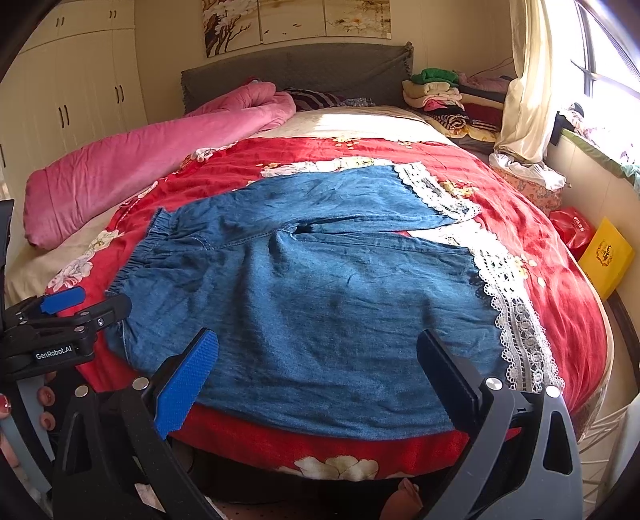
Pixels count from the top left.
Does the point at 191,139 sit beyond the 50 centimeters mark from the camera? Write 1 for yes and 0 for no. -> 1
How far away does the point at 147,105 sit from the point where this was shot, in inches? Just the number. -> 76.7
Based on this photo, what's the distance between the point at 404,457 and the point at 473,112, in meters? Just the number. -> 1.941
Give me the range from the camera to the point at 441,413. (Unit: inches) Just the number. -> 5.8
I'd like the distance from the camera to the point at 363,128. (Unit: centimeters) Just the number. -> 87.8
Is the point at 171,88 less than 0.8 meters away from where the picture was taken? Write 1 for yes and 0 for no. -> 0
